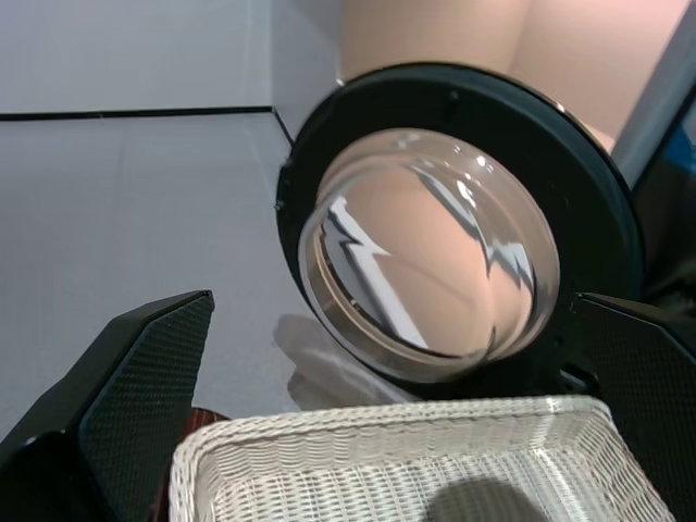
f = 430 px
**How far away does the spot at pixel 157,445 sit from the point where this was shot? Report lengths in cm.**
The camera is 8cm from the spot at pixel 157,445.

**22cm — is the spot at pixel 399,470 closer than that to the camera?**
no

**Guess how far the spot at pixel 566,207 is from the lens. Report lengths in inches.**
Maybe 14in.

